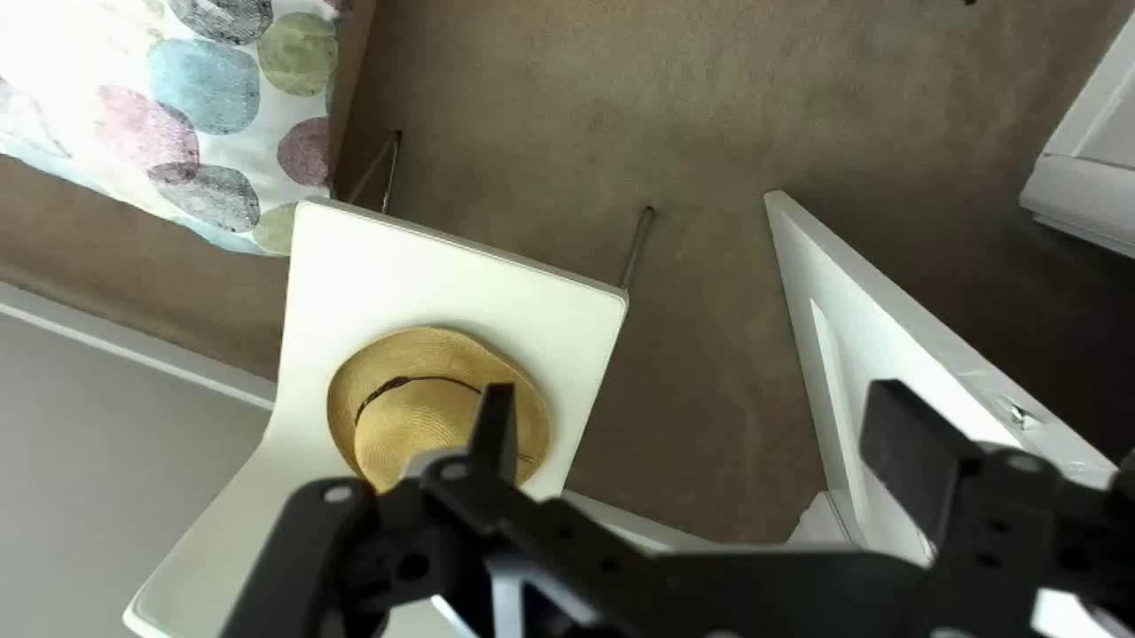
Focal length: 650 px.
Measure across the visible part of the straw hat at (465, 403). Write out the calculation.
Physical span ≈ 30.1 cm
Opposite edges: (327, 413), (543, 398)
Span in pixels = sqrt((543 - 327)^2 + (413 - 398)^2) = 217 px
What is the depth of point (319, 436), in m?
0.936
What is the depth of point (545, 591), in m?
0.086
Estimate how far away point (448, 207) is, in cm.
125.3
